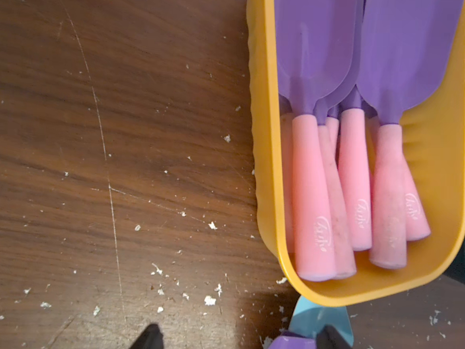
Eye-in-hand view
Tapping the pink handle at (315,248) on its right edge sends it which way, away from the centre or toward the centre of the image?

toward the centre

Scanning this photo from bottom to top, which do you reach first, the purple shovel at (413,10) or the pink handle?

the pink handle

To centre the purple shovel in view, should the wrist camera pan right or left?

right

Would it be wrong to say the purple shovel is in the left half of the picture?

yes

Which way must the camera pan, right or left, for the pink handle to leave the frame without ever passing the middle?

left

